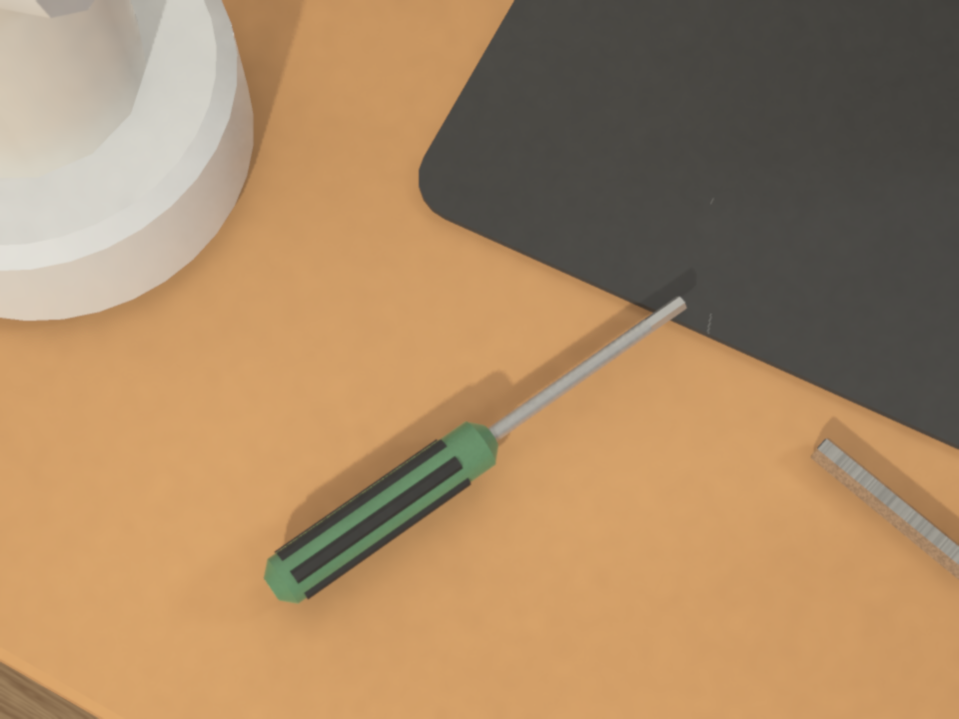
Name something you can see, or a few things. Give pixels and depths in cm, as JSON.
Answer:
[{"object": "screwdriver", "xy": [422, 483], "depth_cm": 33.4}]

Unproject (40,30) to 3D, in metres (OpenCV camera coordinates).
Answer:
(-0.083, -0.062, 0.298)

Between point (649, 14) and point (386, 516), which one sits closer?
point (386, 516)

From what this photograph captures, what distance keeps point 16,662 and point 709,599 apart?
149 mm

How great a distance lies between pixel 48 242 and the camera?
1.092 feet

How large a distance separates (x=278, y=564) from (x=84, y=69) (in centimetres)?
10.8

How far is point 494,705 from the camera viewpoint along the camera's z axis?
1.087 feet

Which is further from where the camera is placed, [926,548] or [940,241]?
[940,241]

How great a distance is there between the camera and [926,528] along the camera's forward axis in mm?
339

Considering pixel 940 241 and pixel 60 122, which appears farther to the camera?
pixel 940 241

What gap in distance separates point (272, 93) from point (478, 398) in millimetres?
94

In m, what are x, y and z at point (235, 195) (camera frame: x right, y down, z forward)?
(-0.057, -0.038, 0.368)

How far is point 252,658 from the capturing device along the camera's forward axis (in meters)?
0.335

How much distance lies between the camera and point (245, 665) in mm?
334

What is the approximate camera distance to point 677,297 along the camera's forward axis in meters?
0.355

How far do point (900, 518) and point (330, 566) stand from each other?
12.3 cm

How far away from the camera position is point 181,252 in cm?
35.8

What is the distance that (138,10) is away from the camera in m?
0.353
